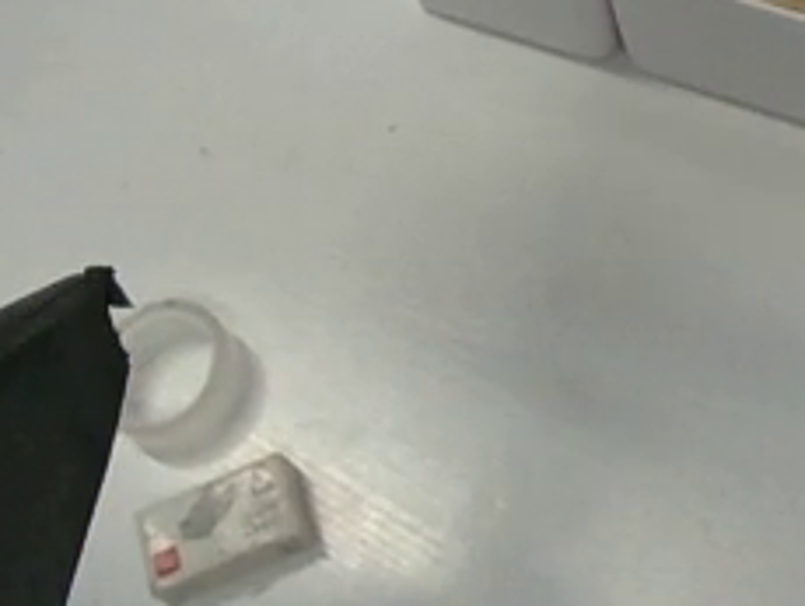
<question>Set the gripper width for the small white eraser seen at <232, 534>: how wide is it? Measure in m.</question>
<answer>0.04</answer>
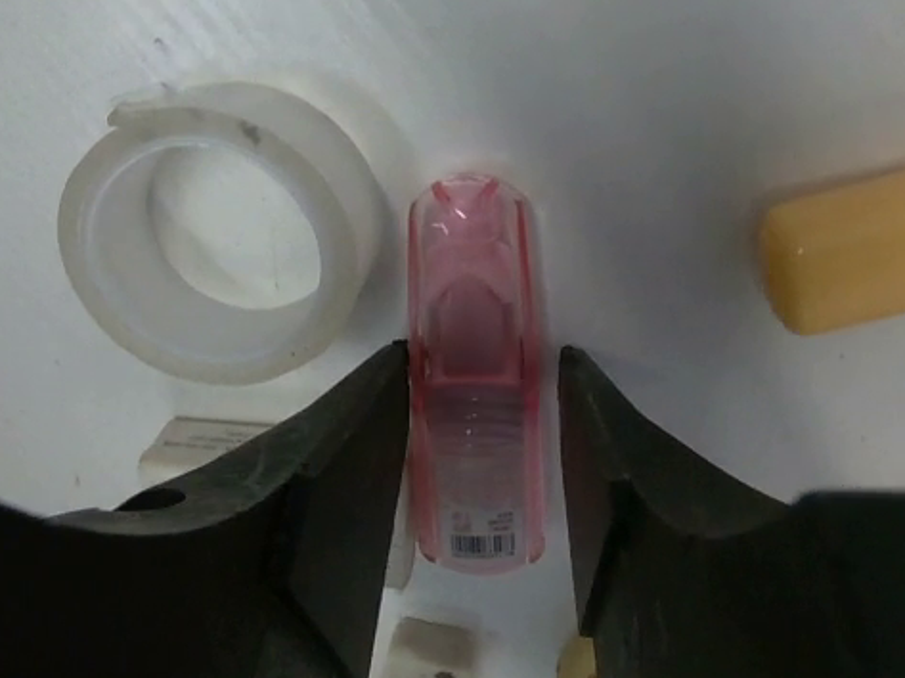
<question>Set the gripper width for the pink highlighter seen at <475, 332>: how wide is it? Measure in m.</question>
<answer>0.02</answer>
